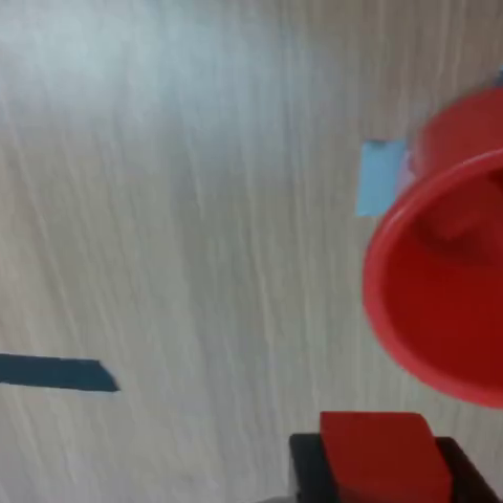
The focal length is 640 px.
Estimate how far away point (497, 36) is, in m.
0.222
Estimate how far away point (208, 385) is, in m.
0.343
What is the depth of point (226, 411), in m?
0.351
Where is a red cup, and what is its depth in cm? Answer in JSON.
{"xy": [471, 283], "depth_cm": 26.1}
